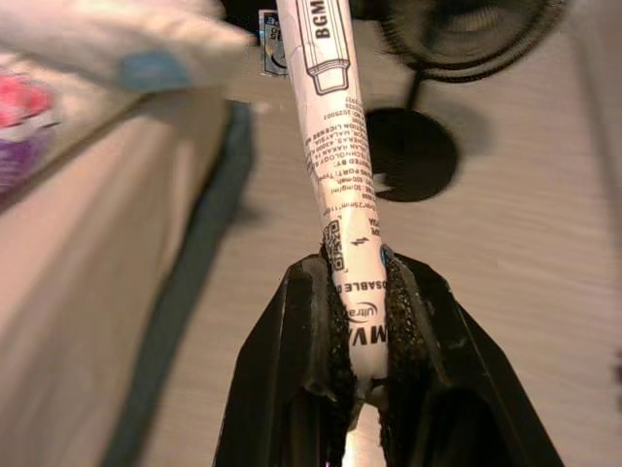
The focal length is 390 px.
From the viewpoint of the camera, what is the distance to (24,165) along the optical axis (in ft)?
1.303

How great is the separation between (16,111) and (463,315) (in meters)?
0.474

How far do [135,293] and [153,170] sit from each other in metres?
0.162

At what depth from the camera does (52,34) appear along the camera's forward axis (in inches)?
15.77

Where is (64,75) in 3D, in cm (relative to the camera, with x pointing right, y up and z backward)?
(-26.7, 16.8, -42.1)

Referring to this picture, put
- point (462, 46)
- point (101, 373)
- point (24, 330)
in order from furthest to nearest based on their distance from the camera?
point (462, 46), point (101, 373), point (24, 330)

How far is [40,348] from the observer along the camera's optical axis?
1.269 ft

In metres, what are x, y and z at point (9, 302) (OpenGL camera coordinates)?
(-0.294, -0.070, -0.380)

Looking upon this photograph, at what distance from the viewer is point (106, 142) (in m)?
0.468

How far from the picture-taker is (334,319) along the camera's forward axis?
0.069 m

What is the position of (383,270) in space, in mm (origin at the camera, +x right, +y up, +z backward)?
(15, -8, -81)

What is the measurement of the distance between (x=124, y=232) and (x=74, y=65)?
0.190 m

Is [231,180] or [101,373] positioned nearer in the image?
[101,373]

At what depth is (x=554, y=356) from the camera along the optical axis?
79.6 cm

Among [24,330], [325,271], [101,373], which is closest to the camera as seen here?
[325,271]

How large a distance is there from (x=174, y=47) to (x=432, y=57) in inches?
20.56

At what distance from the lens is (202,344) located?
0.802m

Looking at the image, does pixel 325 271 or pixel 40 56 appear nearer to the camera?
pixel 325 271

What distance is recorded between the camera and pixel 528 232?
2.973 ft

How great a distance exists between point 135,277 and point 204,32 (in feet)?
1.019

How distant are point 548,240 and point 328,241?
3.205ft

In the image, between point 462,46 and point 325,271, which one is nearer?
point 325,271

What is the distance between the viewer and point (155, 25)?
1.360 ft
